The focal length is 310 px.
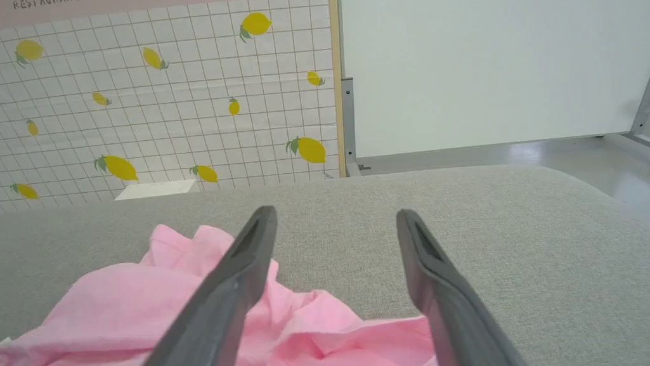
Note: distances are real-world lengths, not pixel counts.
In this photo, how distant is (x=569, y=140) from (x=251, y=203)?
1.431m

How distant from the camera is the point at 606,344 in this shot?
211mm

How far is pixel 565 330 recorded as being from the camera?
0.223 m

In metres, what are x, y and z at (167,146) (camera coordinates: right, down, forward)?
(-0.466, -0.107, 0.934)

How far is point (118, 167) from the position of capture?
957 mm

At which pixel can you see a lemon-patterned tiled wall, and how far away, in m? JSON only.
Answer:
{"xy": [141, 100], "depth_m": 0.865}

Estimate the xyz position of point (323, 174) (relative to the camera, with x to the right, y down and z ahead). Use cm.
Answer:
(-0.3, -2.5, 99.1)

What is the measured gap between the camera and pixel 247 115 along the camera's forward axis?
0.899m

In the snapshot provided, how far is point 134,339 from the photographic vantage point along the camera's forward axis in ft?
0.715

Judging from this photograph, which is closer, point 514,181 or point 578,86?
point 514,181

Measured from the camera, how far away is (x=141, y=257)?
0.330m

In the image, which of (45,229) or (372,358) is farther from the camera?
(45,229)

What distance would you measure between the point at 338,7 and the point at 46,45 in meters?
0.751

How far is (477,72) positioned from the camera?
1032 millimetres

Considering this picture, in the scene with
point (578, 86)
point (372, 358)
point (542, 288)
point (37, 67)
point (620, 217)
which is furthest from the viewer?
point (578, 86)

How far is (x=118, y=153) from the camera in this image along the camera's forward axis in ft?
3.064

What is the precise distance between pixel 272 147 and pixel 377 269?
2.356 feet

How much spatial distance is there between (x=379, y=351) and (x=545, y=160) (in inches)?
50.13

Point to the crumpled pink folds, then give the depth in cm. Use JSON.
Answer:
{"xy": [300, 341], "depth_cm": 20.7}
